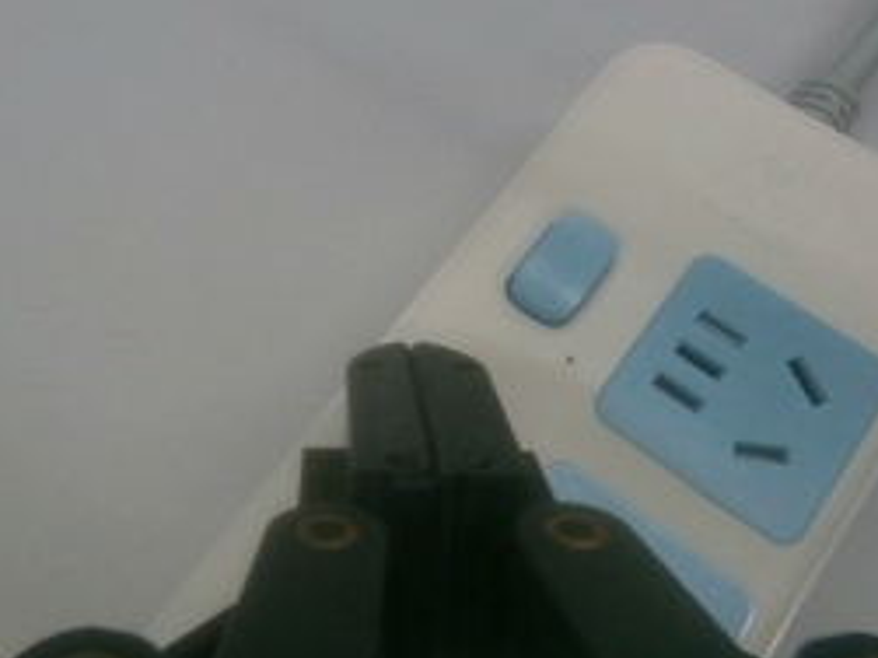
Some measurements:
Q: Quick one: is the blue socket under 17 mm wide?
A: no
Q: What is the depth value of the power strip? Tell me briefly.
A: The distance between the lens and the power strip is 124 mm.
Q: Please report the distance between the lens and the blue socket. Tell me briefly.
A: The depth of the blue socket is 114 mm.
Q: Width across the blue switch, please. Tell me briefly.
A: The physical width of the blue switch comes out to 12 mm.
